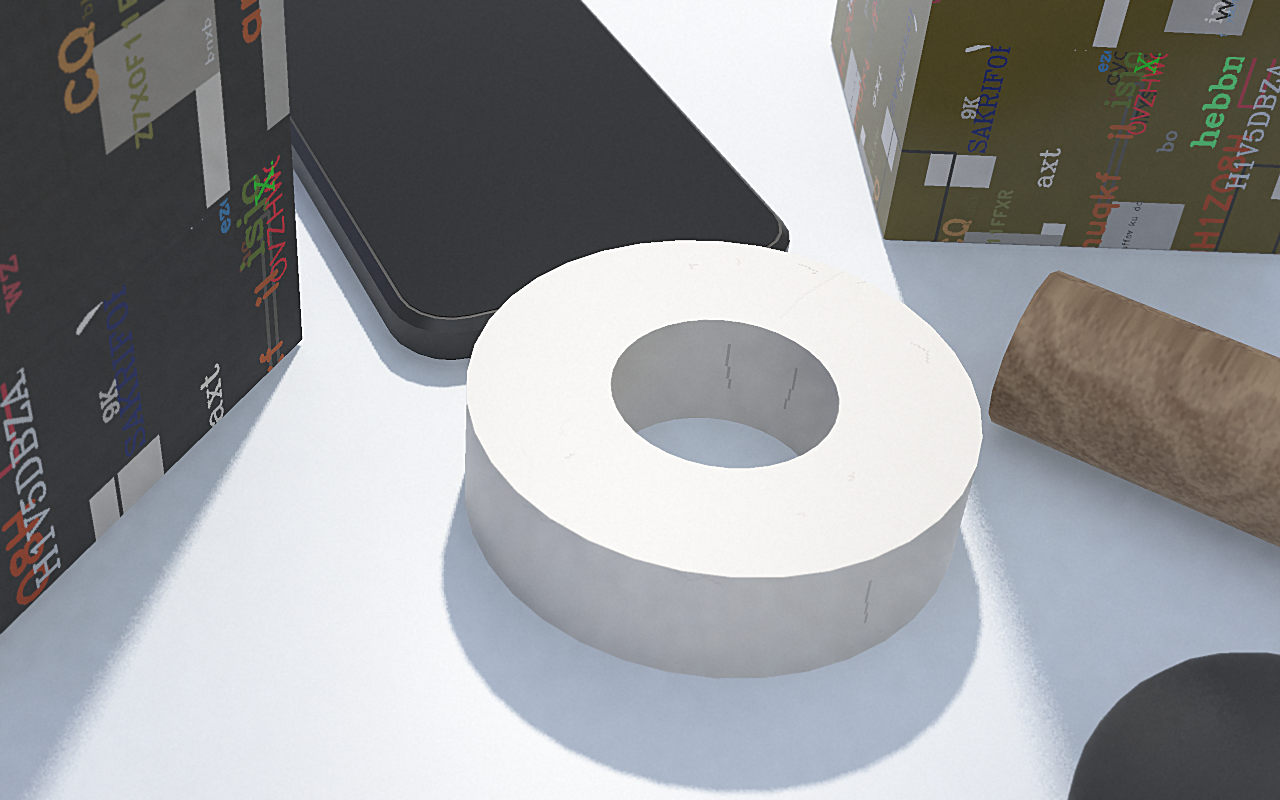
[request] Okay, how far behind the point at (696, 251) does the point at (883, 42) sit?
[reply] 1.7 inches
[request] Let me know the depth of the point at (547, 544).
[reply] 8.9 inches
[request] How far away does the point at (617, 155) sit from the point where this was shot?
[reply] 12.2 inches
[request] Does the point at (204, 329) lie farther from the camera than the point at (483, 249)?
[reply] No
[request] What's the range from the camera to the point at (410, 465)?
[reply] 10.1 inches
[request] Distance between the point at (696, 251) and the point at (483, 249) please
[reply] 1.5 inches
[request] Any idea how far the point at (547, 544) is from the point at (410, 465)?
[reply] 1.5 inches
